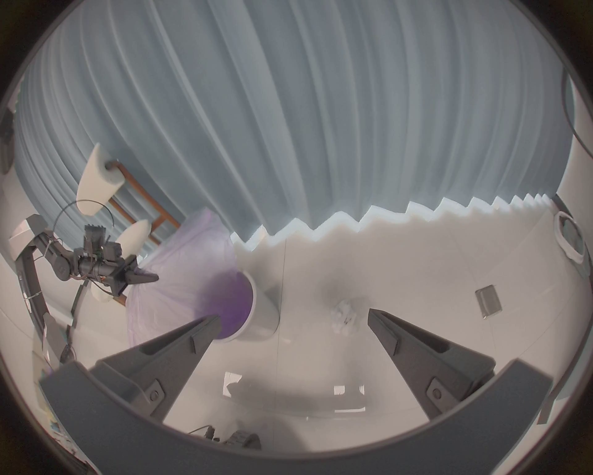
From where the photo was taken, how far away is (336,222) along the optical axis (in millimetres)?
780

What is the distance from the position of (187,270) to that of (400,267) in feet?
2.266

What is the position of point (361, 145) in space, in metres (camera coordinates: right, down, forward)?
(0.207, -0.291, 0.437)

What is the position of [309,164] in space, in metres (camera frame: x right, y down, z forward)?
(0.047, -0.254, 0.522)

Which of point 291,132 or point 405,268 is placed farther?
point 405,268

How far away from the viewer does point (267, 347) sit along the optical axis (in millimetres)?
506

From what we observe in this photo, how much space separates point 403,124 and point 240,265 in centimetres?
89.1

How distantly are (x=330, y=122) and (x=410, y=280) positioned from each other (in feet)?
2.003

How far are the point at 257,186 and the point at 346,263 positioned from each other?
0.469 metres

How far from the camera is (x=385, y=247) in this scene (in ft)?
2.017

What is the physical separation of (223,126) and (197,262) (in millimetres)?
409

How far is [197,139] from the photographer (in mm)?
460

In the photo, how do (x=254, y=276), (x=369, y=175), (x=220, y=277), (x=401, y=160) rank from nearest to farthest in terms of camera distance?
(x=220, y=277)
(x=401, y=160)
(x=369, y=175)
(x=254, y=276)

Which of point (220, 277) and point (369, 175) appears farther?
point (369, 175)

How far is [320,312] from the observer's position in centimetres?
54.0

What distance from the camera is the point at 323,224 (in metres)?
0.791

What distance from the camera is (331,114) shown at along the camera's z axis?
0.412m

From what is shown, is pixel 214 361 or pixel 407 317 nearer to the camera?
pixel 407 317

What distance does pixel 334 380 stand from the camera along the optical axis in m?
0.382

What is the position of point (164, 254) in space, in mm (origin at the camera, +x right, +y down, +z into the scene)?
(-285, 34, 283)

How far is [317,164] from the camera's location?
53.6cm

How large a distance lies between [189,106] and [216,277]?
1.889 ft

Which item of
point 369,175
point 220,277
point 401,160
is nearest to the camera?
point 220,277
